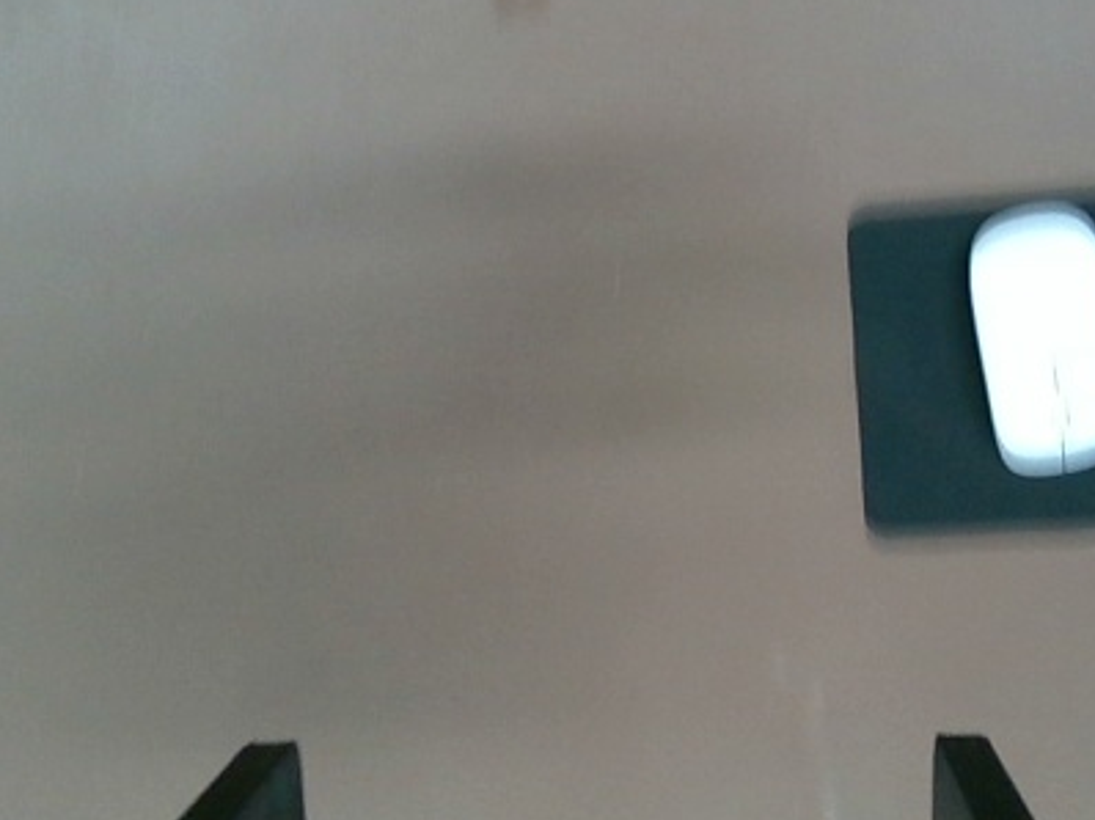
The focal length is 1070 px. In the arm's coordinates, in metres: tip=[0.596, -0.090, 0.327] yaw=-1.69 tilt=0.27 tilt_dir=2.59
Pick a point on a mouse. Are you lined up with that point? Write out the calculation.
Mouse: pixel (1041, 265)
Where the gripper would land: (752, 250)
Offset right in the image ≈ 0.123 m
Offset up in the image ≈ -0.002 m
Image right, in the arm's axes = (cos(yaw), sin(yaw)) = (cos(-1.69), sin(-1.69)) = (-0.119, -0.993)
Image up, in the arm's axes = (-sin(yaw), cos(yaw)) = (0.993, -0.119)
Move = offset right × image right + offset up × image up = 0.123 × (-0.119, -0.993) + (-0.002) × (0.993, -0.119) = (-0.017, -0.122) m
Goal = tip + move = (0.596, -0.090) + (-0.017, -0.122) = (0.579, -0.212) m
Length of the move = √((-0.017)² + (-0.122)²) = 0.123 m
Lined up (within 0.02 m)? 0.123 ≥ 0.02, so no
